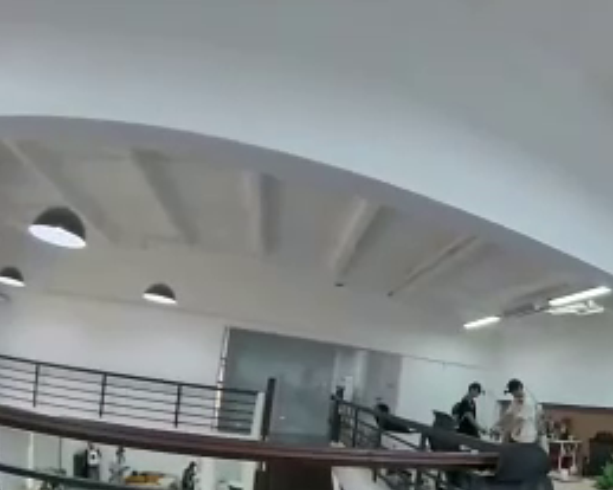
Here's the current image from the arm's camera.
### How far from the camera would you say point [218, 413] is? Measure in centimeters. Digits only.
645

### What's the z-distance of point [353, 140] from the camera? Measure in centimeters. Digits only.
167

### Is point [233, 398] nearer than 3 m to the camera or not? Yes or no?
No.

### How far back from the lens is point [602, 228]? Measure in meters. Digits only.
1.72

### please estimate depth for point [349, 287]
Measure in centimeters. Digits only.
708

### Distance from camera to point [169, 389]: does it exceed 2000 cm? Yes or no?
No.

